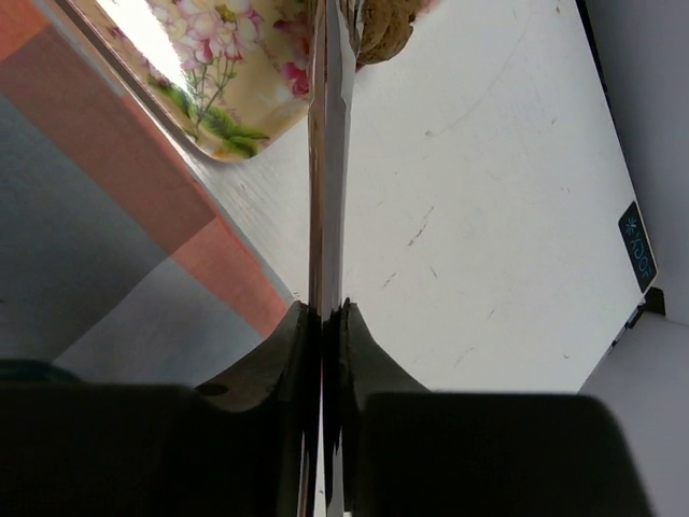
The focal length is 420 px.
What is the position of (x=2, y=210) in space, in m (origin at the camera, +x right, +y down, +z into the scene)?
(-0.145, -0.023, 0.176)

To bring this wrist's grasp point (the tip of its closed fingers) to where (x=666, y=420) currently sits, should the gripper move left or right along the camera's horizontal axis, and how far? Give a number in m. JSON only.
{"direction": "right", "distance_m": 0.031}

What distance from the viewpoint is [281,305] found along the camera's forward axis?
0.244 meters

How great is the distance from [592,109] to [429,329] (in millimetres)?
243

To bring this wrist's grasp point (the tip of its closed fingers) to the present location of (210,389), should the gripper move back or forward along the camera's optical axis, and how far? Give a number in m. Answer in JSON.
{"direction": "back", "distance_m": 0.075}

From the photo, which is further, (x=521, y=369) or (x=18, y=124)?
(x=521, y=369)

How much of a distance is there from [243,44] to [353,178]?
0.095 metres

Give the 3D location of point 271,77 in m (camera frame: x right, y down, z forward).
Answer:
(-0.039, -0.099, 0.222)

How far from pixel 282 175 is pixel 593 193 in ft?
0.999

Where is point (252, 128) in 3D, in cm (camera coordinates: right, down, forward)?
(-4.9, -7.2, 22.1)

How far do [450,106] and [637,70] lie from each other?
194mm

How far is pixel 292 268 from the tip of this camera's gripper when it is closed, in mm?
105

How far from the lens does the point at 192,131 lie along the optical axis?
0.205 metres

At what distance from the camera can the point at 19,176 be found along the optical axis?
0.177 meters

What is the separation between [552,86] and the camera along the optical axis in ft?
1.093

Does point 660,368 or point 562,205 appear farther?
point 660,368

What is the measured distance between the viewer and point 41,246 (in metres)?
0.185

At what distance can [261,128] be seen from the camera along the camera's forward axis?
22.1cm

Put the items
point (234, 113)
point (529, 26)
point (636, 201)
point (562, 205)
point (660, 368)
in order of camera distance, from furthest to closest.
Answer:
point (660, 368), point (636, 201), point (562, 205), point (529, 26), point (234, 113)

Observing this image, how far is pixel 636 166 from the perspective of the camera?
407mm

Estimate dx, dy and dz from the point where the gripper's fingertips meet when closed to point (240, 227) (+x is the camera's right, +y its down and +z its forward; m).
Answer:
(-0.050, -0.036, 0.077)

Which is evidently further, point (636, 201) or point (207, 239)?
point (636, 201)

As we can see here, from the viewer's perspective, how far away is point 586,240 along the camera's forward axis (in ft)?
1.294

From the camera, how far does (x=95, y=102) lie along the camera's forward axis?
18.5cm

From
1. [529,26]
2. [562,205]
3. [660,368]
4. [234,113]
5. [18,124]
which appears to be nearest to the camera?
[18,124]

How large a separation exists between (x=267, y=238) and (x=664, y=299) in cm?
49.0

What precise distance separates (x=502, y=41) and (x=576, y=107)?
102mm
